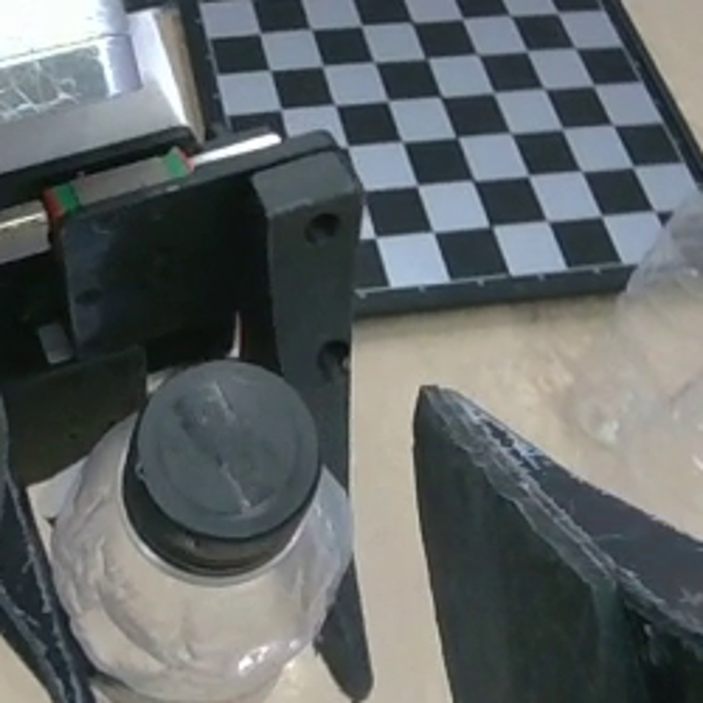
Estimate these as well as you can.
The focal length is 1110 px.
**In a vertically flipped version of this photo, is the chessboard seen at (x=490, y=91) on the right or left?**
Right.

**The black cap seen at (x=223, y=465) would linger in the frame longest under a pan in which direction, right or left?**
Left.

